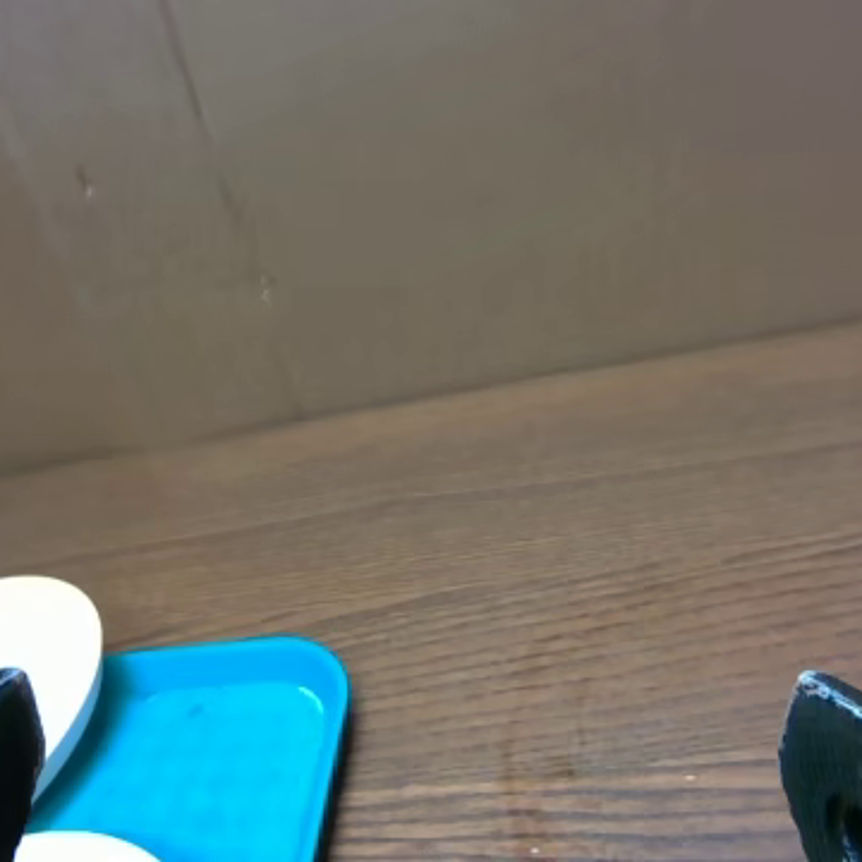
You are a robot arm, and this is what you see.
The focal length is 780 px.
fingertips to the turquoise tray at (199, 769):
0.277 m.
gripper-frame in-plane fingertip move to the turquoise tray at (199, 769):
0.090 m left and 0.200 m down.
